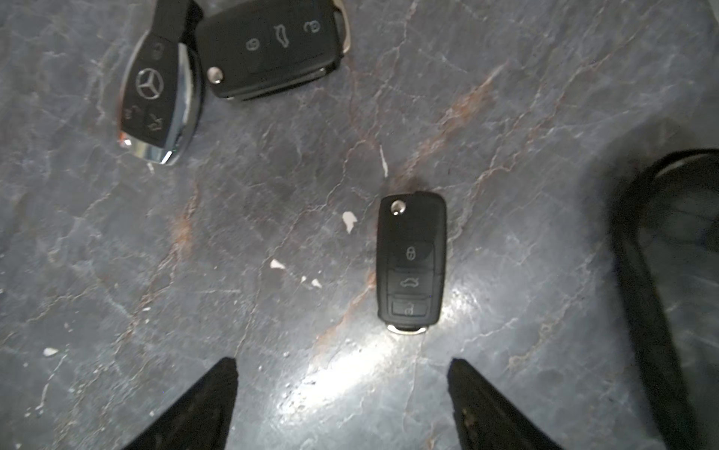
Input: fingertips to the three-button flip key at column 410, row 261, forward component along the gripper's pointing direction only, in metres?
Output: 0.037 metres
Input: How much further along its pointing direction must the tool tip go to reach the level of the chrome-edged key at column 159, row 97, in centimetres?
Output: 6.6 centimetres
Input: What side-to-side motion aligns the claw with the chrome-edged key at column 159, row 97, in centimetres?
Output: Left 8.8 centimetres
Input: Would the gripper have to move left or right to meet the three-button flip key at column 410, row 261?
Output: Right
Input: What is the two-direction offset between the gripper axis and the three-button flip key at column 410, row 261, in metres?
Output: Right 0.030 metres, up 0.020 metres
